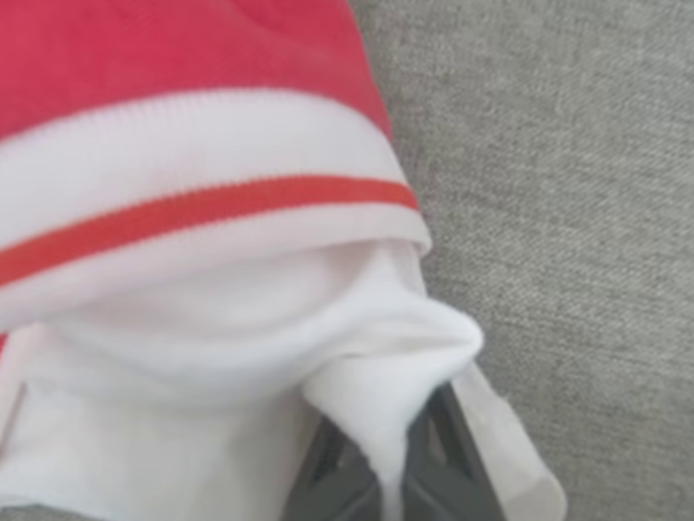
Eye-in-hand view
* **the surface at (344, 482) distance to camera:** 7.7cm
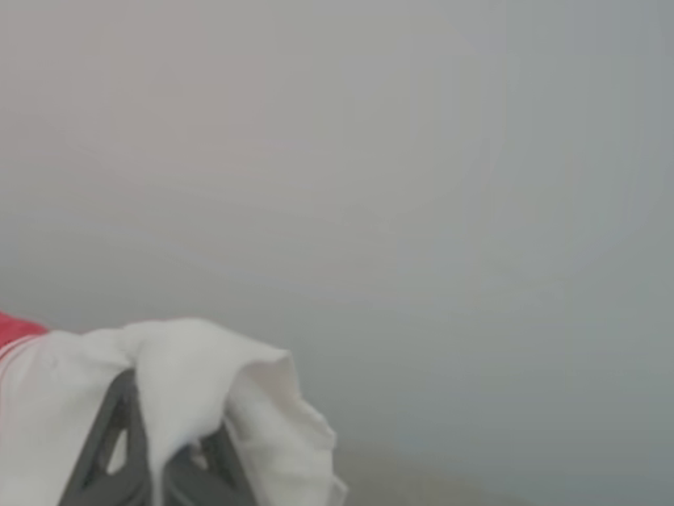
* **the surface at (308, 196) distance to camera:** 36.3cm
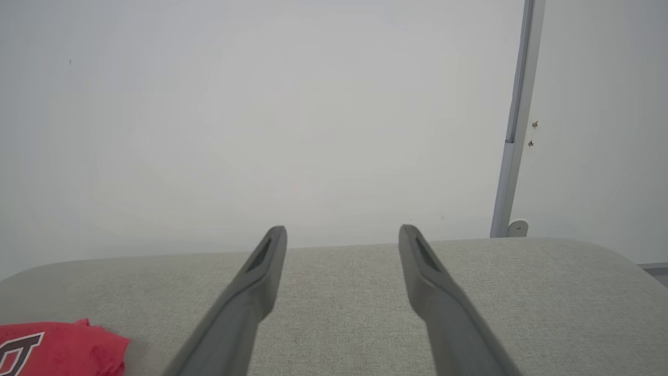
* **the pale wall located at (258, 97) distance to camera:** 50.4cm
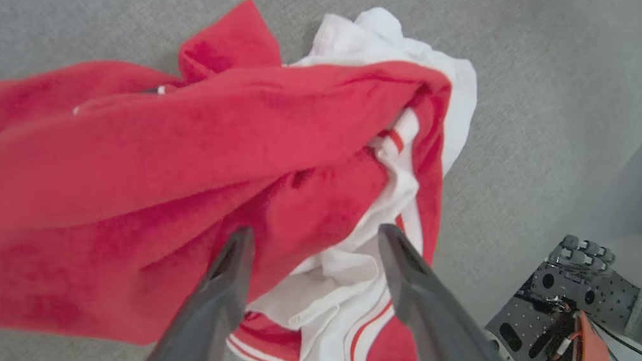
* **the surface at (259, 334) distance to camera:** 16.1cm
